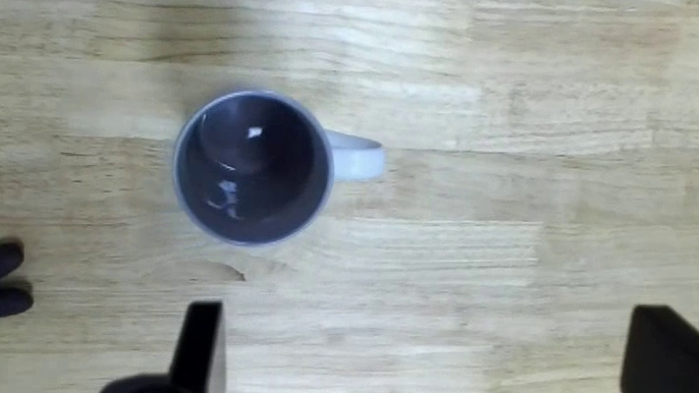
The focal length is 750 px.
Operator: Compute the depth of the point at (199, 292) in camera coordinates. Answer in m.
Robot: 0.532 metres
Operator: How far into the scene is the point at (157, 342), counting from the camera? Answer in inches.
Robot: 21.1 inches
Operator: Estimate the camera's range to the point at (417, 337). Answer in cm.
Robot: 57.4 centimetres
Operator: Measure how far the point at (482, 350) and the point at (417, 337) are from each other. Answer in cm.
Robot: 5.5 centimetres
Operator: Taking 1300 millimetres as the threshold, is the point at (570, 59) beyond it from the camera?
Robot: no
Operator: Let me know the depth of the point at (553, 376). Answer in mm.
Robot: 605 millimetres
